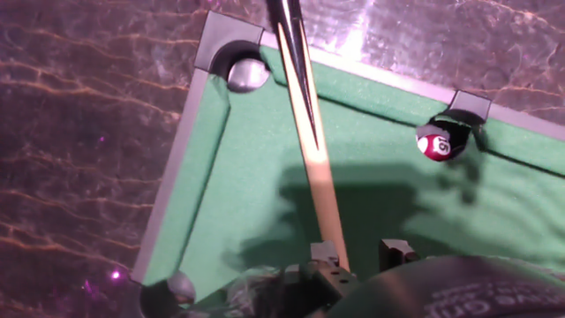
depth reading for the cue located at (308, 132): 258 mm
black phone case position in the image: Black phone case not found
